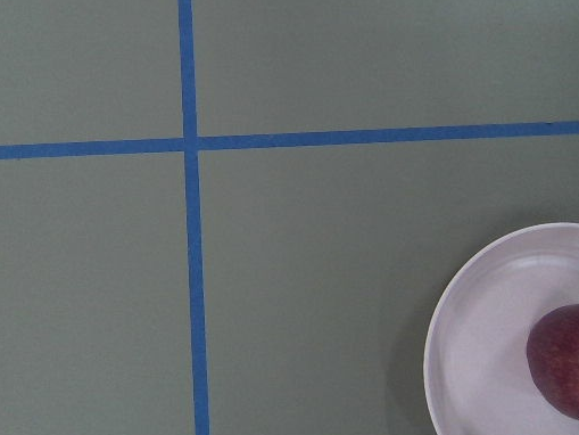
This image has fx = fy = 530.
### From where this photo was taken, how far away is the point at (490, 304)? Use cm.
38.2 cm

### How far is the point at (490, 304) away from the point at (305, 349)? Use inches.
5.3 in

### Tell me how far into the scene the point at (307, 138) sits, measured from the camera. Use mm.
388 mm

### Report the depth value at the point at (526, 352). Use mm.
381 mm

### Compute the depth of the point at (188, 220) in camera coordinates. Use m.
0.376 m

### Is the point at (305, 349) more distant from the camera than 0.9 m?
no

